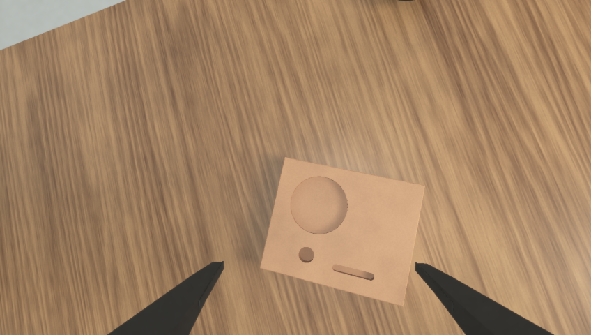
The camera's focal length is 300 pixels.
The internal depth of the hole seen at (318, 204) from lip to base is 0.3 centimetres.
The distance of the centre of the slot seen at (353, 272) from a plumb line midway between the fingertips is 2.1 centimetres.
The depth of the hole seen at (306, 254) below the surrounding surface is 0.7 centimetres.
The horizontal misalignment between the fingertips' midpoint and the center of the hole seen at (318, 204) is 3.1 centimetres.
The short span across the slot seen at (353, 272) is 0.4 centimetres.
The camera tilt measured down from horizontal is 79 deg.
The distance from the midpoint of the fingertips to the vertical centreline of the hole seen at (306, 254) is 1.0 centimetres.
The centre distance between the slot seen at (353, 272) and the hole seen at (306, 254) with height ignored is 3.0 centimetres.
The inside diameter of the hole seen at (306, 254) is 1.0 centimetres.
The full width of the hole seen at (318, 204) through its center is 3.6 centimetres.
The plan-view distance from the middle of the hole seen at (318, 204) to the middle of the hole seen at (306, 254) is 3.2 centimetres.
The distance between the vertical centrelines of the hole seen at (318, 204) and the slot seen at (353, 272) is 4.5 centimetres.
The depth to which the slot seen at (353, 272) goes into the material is 0.4 centimetres.
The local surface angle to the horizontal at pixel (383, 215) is 0 deg.
